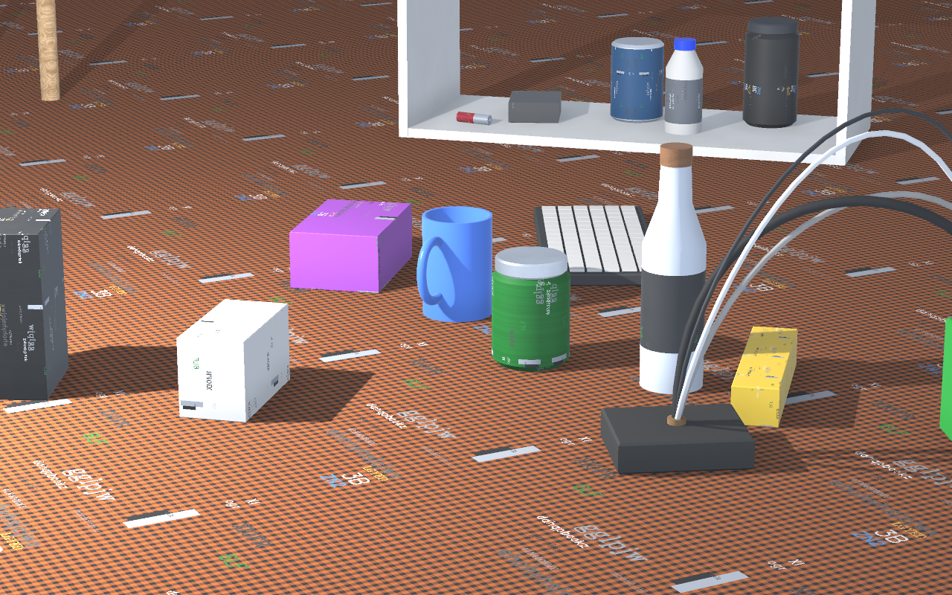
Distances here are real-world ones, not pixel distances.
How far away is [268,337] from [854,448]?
1.783ft

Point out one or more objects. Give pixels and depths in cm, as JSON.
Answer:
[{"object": "keyboard", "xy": [595, 242], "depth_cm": 266.9}, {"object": "box", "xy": [233, 360], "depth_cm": 211.5}]

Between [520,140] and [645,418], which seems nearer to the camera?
[645,418]

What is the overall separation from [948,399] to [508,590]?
52.0 centimetres

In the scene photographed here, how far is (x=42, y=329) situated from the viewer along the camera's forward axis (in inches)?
85.46

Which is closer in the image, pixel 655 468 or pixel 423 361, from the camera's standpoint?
pixel 655 468

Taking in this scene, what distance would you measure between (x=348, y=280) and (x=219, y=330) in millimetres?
405

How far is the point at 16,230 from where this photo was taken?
2157mm

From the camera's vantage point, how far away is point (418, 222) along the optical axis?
2824 mm

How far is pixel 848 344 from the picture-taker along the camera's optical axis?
235.2 centimetres

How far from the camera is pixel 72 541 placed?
1.861 meters

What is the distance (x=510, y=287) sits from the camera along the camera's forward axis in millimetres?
2248

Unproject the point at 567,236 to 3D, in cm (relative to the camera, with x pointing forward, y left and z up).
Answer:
(269.3, -10.4, 7.0)

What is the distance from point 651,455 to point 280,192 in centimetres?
108.1

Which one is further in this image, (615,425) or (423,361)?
(423,361)

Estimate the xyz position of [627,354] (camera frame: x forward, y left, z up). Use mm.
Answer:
(2323, -149, -56)

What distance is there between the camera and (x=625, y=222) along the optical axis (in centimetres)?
275.3

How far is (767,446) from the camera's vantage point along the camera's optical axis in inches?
81.40
